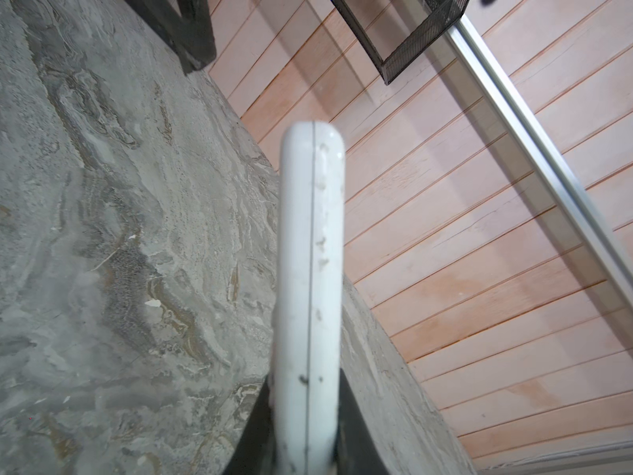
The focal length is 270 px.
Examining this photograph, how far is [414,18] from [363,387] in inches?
22.52

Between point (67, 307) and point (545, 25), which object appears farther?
point (545, 25)

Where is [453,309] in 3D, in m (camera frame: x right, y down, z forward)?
(0.274, 0.136, 0.553)

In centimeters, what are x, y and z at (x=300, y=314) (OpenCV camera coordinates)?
(-0.4, 1.6, 6.0)

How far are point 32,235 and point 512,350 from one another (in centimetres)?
71.4

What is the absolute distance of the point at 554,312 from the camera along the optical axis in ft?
1.660

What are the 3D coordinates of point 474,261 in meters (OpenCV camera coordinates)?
(0.297, 0.043, 0.523)

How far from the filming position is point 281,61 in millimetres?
528

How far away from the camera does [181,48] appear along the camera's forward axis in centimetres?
9.5

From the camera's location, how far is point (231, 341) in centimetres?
26.3

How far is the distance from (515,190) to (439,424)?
0.442 metres

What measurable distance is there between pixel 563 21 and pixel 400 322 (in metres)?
0.537

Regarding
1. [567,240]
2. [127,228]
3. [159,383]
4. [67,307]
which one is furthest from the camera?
[567,240]

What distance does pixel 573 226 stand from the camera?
437 mm

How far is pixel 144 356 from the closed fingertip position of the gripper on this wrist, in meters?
0.164

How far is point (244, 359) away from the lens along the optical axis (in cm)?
26.5

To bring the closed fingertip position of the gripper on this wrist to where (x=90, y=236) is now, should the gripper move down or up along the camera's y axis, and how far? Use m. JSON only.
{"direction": "up", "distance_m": 0.049}

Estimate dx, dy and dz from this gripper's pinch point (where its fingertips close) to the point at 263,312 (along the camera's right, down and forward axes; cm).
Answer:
(-5.9, 3.6, 22.2)

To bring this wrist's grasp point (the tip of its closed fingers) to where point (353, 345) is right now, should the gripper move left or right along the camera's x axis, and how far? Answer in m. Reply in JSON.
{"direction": "right", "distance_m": 0.064}

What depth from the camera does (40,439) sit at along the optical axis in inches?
5.39

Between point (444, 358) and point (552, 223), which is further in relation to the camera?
point (444, 358)

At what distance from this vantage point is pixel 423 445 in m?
0.460

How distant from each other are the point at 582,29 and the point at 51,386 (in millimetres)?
706

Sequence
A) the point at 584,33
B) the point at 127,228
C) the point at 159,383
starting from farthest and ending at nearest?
the point at 584,33 → the point at 127,228 → the point at 159,383

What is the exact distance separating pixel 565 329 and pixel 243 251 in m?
0.584

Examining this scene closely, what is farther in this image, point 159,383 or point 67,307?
point 159,383

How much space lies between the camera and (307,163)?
6.1 centimetres
